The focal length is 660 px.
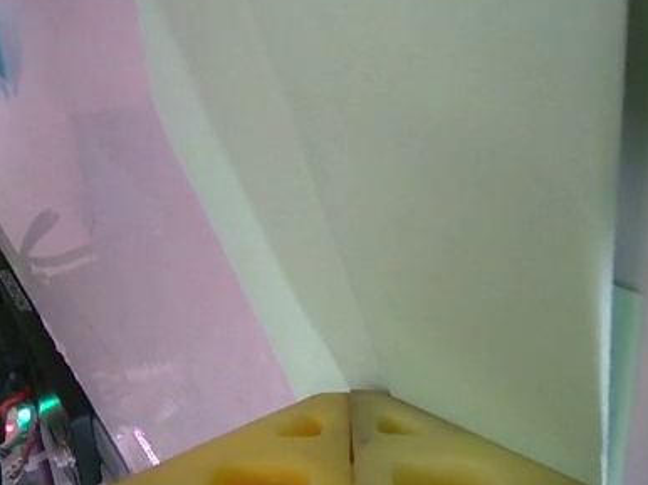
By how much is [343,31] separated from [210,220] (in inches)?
2.26

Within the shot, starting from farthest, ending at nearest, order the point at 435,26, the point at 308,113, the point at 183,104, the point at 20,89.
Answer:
the point at 20,89 > the point at 183,104 > the point at 308,113 > the point at 435,26

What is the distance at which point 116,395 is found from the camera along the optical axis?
241 millimetres

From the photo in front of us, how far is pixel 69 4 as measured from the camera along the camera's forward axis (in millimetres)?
155

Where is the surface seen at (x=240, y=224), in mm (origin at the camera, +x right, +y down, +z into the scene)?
(-14, -3, 109)

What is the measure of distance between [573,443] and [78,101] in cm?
15.0

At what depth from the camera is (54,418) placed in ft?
1.09

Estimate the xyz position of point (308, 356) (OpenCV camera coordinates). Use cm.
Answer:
(-0.2, 1.8, 10.5)

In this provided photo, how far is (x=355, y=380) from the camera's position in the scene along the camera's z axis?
96mm

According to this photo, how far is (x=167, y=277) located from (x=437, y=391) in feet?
0.29

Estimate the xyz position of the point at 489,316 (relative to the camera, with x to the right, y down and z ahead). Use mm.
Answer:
(17, 8, 68)

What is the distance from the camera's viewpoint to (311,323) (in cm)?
10.0

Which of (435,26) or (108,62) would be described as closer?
(435,26)

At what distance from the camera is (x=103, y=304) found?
0.707ft

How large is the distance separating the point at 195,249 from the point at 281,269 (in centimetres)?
3.5

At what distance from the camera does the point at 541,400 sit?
0.220ft

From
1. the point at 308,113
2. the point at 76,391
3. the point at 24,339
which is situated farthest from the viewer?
the point at 24,339

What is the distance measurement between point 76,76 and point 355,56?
118 millimetres

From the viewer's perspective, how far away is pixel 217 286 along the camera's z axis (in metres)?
0.13

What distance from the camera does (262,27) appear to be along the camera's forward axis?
84 mm

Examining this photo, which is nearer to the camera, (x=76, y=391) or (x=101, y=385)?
(x=101, y=385)

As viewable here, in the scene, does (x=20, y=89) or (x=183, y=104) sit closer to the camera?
(x=183, y=104)
